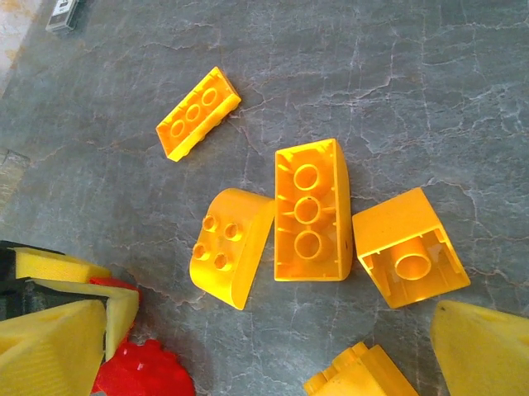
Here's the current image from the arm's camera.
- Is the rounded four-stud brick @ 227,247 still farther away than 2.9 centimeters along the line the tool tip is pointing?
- yes
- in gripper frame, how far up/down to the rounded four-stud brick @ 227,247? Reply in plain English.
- The gripper's vertical error to the rounded four-stud brick @ 227,247, expressed in its own frame, is 2.6 centimeters down.
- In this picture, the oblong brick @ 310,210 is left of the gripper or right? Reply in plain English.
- The oblong brick @ 310,210 is positioned to the gripper's right.
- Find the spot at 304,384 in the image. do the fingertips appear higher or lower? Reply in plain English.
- In the image, the fingertips appear higher than the spot at 304,384.
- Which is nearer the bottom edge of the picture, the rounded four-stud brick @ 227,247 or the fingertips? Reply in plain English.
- The fingertips are nearer the bottom of the picture than the rounded four-stud brick @ 227,247.
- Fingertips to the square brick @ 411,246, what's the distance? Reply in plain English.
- From the fingertips, the distance to the square brick @ 411,246 comes to 6.2 centimeters.
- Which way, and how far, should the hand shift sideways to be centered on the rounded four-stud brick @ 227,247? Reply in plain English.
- In the left-right direction, the rounded four-stud brick @ 227,247 is displaced from the claw by 2.1 centimeters left.
